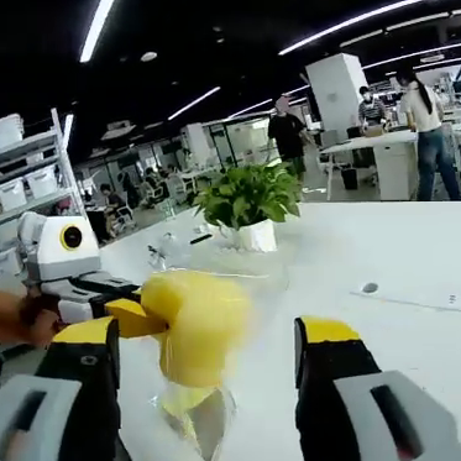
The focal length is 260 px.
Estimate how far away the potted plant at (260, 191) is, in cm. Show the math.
Physical size: about 28.3 cm
Endpoints: (231, 229), (282, 164)
Apparent size = sqrt((282 - 231)^2 + (229 - 164)^2) = 83 px
Distance from the camera = focal length * physical size / apparent size = 260 * 28.3 / 83 = 88.7 cm
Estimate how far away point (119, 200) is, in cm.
553.3
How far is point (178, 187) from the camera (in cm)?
599.5
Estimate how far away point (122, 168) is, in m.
5.760
